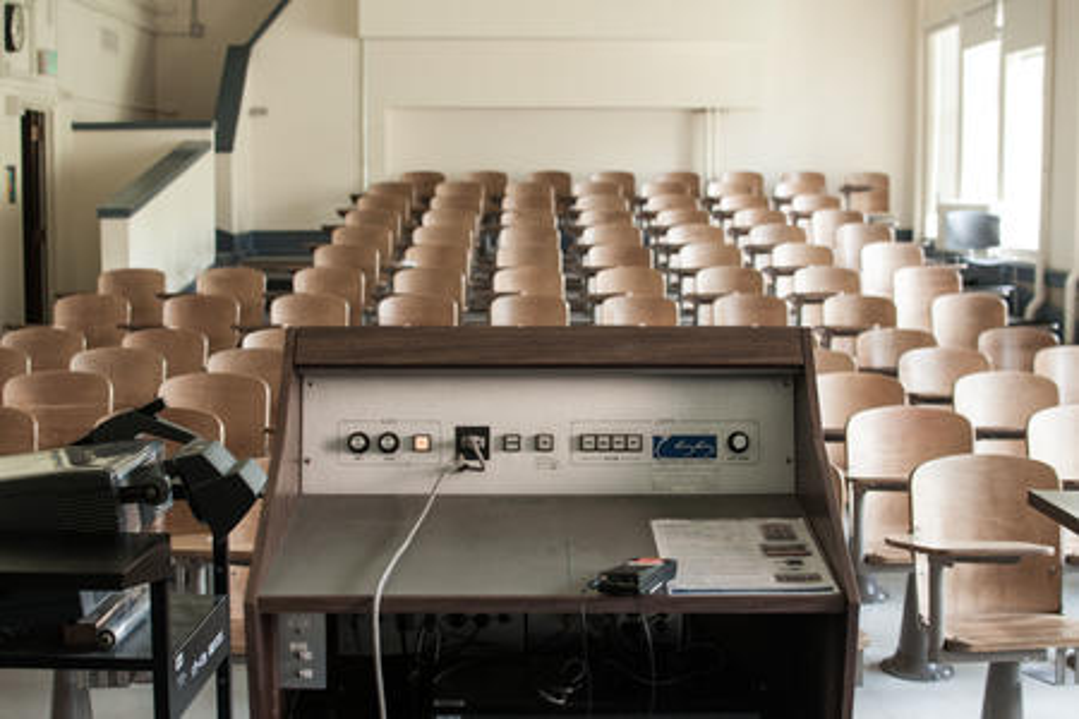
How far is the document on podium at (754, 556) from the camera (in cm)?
205.9
